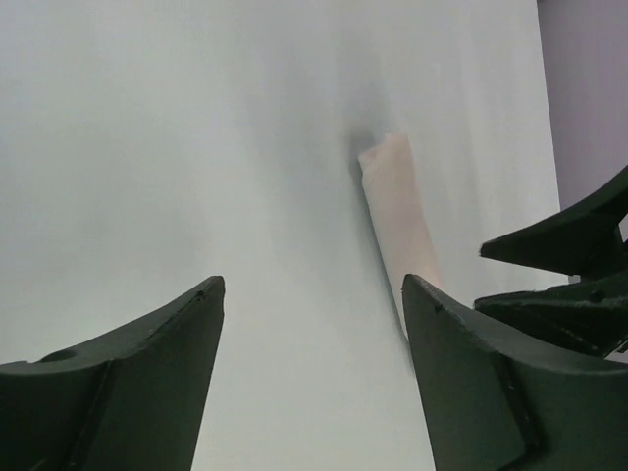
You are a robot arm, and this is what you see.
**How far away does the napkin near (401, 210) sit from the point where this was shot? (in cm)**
Estimated at 40.2 cm.

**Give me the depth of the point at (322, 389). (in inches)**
13.0 in or so.

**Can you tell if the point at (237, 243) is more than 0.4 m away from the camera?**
no

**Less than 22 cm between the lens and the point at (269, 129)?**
no

